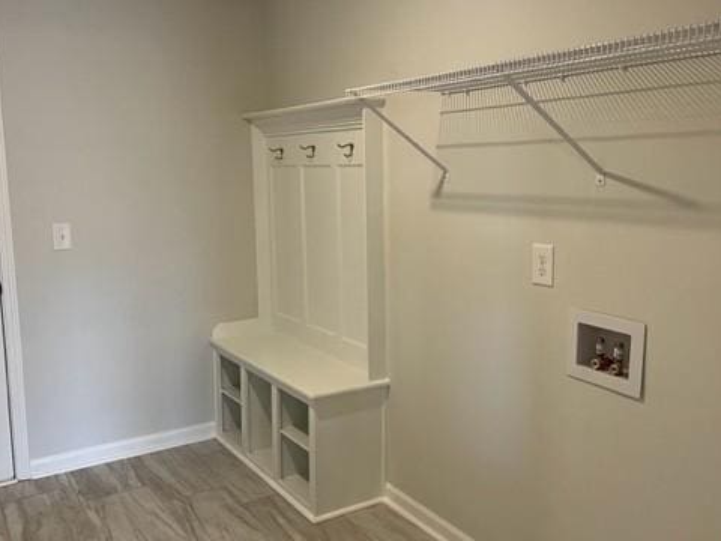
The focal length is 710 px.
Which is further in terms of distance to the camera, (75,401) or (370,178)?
(75,401)

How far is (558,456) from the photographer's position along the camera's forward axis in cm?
221

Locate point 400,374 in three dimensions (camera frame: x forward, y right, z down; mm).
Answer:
(2873, 160, 422)

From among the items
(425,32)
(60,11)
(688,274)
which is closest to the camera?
(688,274)

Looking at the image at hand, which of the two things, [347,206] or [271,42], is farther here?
[271,42]

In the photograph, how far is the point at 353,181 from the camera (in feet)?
9.62

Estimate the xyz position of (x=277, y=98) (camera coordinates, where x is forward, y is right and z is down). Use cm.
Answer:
(357, -42, -87)

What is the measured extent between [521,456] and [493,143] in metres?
1.02

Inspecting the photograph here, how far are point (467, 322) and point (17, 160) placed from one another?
81.0 inches

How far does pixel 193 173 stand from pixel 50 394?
4.09 feet

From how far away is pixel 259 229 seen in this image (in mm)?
3701

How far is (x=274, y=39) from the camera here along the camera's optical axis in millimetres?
3530

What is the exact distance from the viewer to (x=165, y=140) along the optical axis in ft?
11.1

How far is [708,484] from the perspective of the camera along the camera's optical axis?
179cm

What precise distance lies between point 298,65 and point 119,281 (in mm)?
1344

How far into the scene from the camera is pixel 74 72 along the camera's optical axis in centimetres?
312

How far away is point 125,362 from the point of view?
11.2 ft

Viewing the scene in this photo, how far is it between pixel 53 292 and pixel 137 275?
390 mm

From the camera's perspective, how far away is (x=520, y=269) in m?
2.27

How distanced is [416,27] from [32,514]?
249 cm

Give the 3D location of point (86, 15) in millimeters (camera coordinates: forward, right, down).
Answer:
(3116, -1226, -1139)

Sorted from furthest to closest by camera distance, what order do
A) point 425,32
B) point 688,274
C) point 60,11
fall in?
1. point 60,11
2. point 425,32
3. point 688,274

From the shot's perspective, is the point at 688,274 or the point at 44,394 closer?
the point at 688,274
